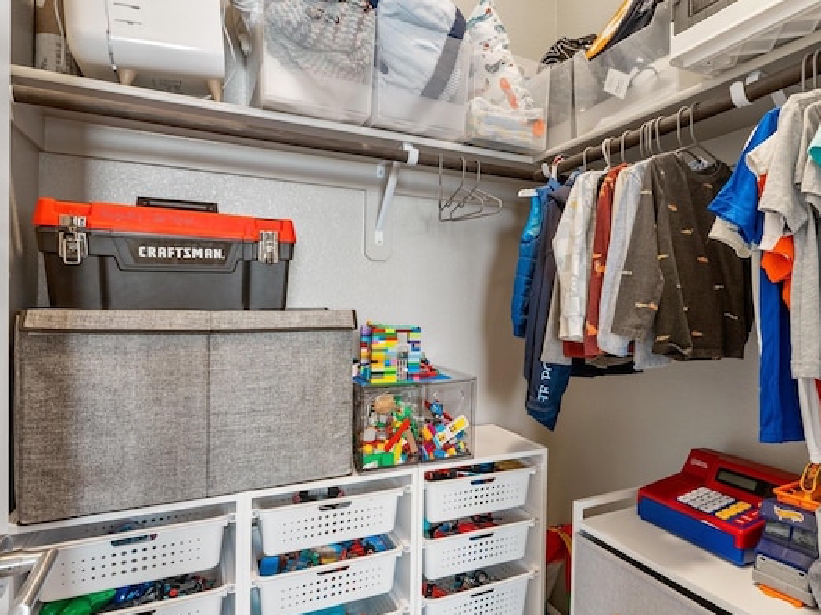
<question>For this image, determine the depth of the gray fabric storage bin near (175, 406).</question>
<answer>around 114.0 centimetres</answer>
<question>Can you measure the black and red toolbox near (163, 257) to the gray fabric storage bin near (175, 406)?</question>
<answer>around 28.8 centimetres</answer>
<question>Let me know the depth of the black and red toolbox.</question>
<answer>around 118.1 centimetres</answer>
<question>Find the distance between the spot at (36, 7) and the camera.</question>
<answer>around 124.8 centimetres</answer>
<question>What is the depth separation between the spot at (807, 3) and the spot at (433, 46), the farther of the two?</question>
<answer>around 43.9 centimetres</answer>
